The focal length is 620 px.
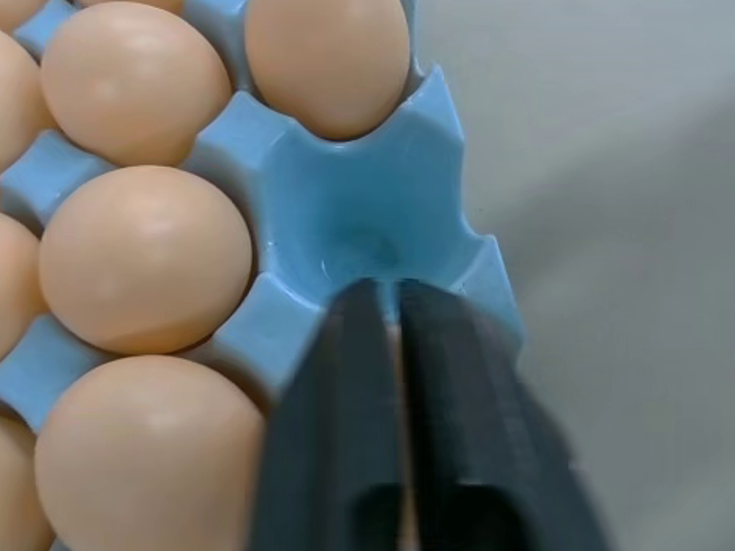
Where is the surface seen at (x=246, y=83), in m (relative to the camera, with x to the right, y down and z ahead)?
(-0.029, -0.045, 0.142)

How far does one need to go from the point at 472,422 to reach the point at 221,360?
62mm

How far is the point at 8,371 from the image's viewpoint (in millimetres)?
114

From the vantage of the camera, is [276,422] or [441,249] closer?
[276,422]

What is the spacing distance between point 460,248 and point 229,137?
54 mm

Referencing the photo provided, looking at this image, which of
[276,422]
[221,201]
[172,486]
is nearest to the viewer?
[276,422]

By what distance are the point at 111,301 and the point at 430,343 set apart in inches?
2.58

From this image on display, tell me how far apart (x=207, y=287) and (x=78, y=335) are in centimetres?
2.6

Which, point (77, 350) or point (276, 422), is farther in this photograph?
point (77, 350)

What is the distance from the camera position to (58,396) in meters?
0.110

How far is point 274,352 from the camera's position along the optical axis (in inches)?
4.31

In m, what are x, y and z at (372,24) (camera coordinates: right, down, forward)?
(0.001, -0.054, 0.129)

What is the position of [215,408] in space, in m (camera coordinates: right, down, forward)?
(-0.025, 0.022, 0.099)

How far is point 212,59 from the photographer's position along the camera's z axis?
0.140 meters

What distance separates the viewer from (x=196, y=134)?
13.8cm

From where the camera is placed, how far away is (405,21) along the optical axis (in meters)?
0.143

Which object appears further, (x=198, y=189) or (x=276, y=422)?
(x=198, y=189)

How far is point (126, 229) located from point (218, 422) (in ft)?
0.128

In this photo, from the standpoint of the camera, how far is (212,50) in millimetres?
143

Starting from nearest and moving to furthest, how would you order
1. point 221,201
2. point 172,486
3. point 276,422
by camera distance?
1. point 276,422
2. point 172,486
3. point 221,201

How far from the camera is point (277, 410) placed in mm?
68

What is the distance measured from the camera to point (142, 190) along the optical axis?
0.113 metres

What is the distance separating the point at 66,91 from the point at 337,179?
0.063m
